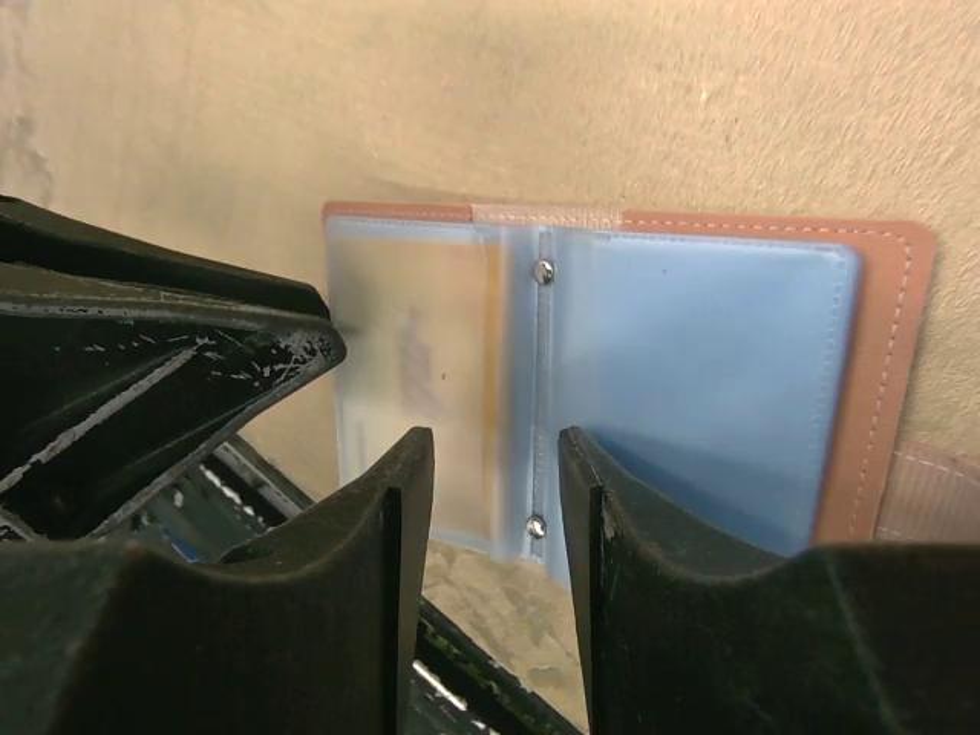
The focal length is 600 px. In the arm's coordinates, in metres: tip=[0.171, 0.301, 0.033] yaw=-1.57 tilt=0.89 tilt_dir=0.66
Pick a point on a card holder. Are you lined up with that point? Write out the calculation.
Card holder: at (692, 351)
Spot straight below the gripper: (527, 425)
Error right in the picture ≈ 0.043 m
Error up in the picture ≈ 0.025 m
Picture right, in the arm's axes = (cos(yaw), sin(yaw)) = (cos(-1.57), sin(-1.57)) = (0.001, -1.000)
Picture up, in the arm's axes = (-sin(yaw), cos(yaw)) = (1.000, 0.001)
Move = error right × picture right + error up × picture up = 0.043 × (0.001, -1.000) + 0.025 × (1.000, 0.001) = (0.025, -0.043) m
Goal = tip + move = (0.171, 0.301) + (0.025, -0.043) = (0.196, 0.258) m
Length of the move = √(0.025² + (-0.043)²) = 0.050 m
Lined up (within 0.02 m)? 0.050 ≥ 0.02, so no
